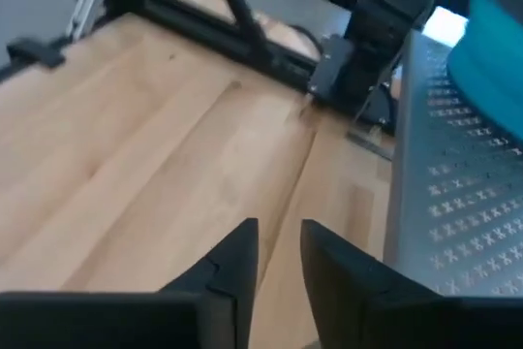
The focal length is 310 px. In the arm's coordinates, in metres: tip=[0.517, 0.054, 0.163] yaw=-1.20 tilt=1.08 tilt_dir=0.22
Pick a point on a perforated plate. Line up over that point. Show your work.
Perforated plate: pixel (476, 242)
Where the gripper would land: (206, 342)
Error right in the image ≈ 0.113 m
Error up in the image ≈ 0.021 m
Image right, in the arm's axes = (cos(yaw), sin(yaw)) = (cos(-1.20), sin(-1.20)) = (0.362, -0.932)
Image up, in the arm's axes = (-sin(yaw), cos(yaw)) = (0.932, 0.362)
Move = error right × image right + error up × image up = 0.113 × (0.362, -0.932) + 0.021 × (0.932, 0.362) = (0.060, -0.098) m
New position = tip + move = (0.517, 0.054) + (0.060, -0.098) = (0.577, -0.044) m
Length of the move = √(0.060² + (-0.098)²) = 0.115 m
Already lined up (within 0.02 m)? 0.115 ≥ 0.02, so no
